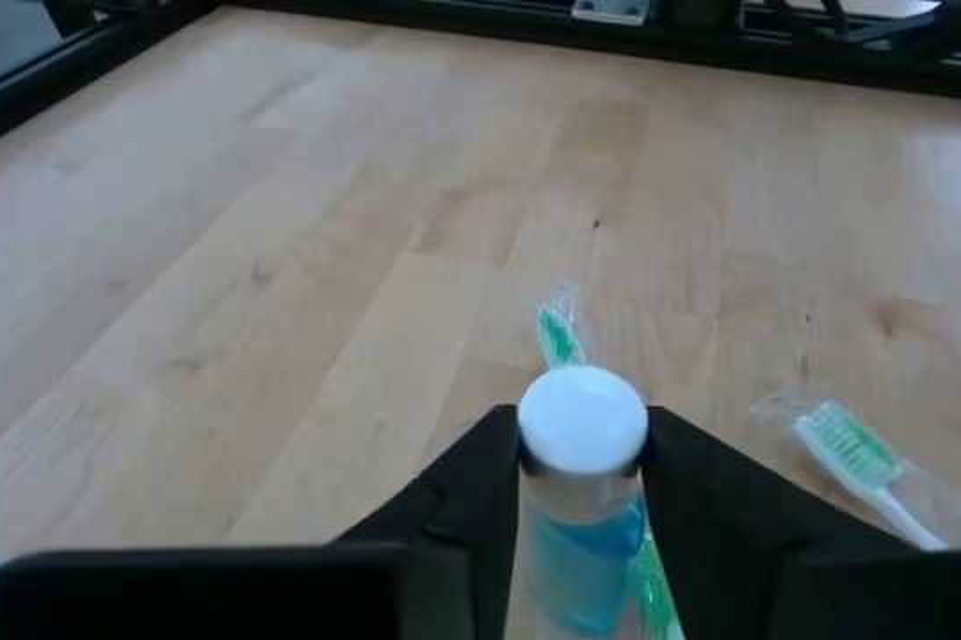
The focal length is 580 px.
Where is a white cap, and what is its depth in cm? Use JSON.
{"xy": [582, 415], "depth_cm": 9.7}
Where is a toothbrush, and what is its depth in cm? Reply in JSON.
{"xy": [847, 447], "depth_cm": 19.3}
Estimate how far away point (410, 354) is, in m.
0.22
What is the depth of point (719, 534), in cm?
7.3
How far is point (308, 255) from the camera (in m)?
0.26
